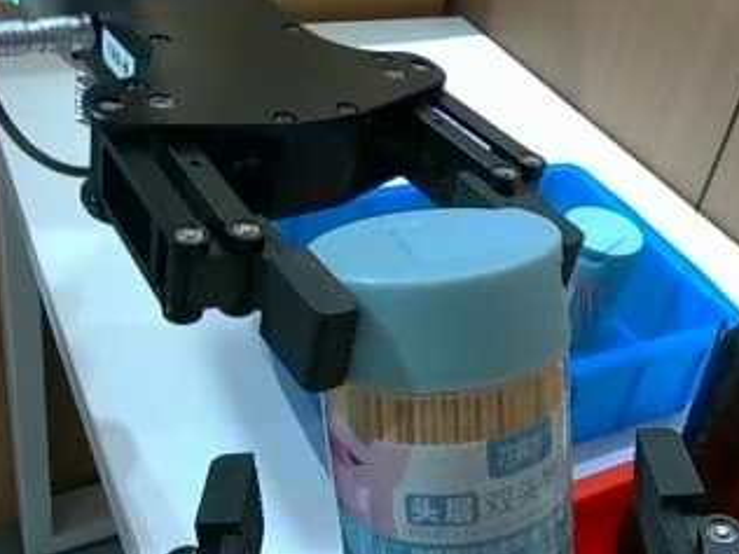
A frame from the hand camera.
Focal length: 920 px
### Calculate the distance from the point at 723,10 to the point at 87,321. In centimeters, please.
My estimate is 50.3 cm.

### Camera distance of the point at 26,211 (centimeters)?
I'd estimate 60.8 cm.

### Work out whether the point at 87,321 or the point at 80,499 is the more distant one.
My answer is the point at 80,499.

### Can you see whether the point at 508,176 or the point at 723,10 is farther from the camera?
My answer is the point at 723,10.

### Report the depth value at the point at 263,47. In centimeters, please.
Depth: 21.8 cm.

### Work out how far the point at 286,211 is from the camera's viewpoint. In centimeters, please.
I'd say 20.6 cm.

